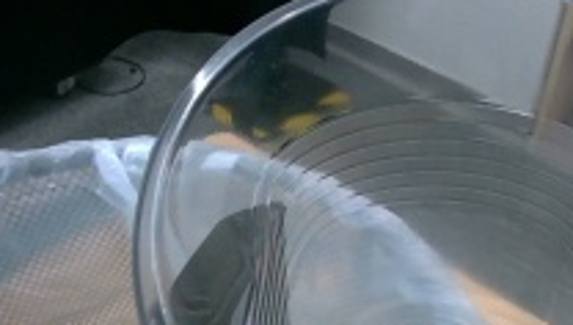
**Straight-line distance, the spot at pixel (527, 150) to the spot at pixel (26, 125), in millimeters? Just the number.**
1872

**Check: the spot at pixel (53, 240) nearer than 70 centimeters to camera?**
Yes.

